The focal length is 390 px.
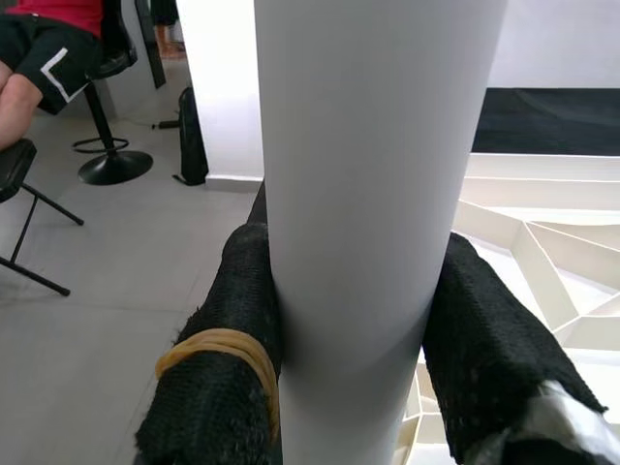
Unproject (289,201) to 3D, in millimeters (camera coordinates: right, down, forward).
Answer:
(-3, -4, 62)

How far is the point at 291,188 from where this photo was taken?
0.198 ft

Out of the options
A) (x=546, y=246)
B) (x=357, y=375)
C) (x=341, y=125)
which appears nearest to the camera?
(x=341, y=125)

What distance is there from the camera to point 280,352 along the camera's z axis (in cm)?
7.6

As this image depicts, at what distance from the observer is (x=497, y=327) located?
0.196 feet

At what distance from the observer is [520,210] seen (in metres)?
0.386

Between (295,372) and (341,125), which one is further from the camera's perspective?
(295,372)

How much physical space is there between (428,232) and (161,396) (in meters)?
0.046

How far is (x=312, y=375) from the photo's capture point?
79 millimetres

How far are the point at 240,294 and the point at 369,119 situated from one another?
0.119 feet

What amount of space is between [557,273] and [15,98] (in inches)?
54.07

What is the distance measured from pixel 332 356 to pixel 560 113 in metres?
0.698

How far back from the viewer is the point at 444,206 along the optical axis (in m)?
0.061

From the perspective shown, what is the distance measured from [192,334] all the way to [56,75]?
146.6 centimetres

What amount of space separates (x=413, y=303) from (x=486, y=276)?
0.015 meters

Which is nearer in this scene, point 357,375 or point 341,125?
point 341,125

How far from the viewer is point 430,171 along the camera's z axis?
0.057 m

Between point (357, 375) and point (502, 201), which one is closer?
point (357, 375)

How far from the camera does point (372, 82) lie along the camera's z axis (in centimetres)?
5.1

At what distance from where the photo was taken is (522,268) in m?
0.312

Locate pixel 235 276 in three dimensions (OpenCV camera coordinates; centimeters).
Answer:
(-1.3, 1.0, 7.2)

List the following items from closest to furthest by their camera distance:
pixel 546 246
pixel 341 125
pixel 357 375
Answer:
pixel 341 125 < pixel 357 375 < pixel 546 246

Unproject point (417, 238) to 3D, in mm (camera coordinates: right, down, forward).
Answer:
(17, 2, 61)
